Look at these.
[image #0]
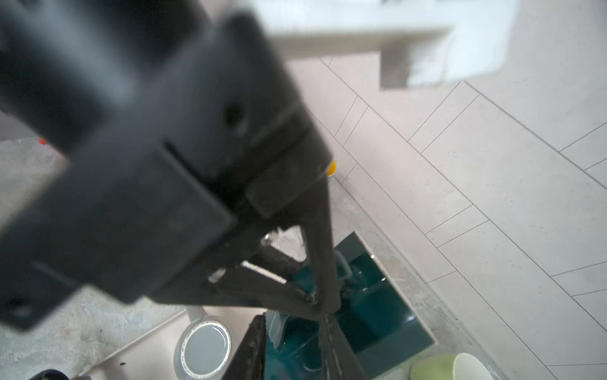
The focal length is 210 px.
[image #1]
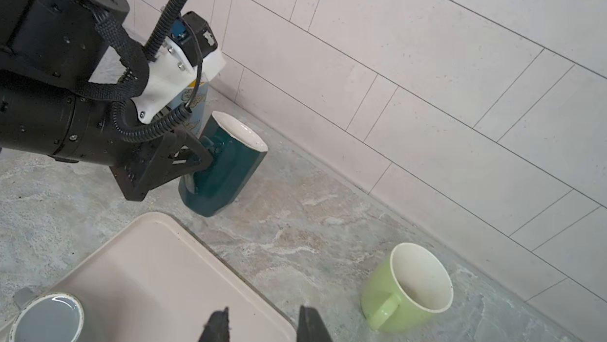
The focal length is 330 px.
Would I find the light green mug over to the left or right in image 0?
right
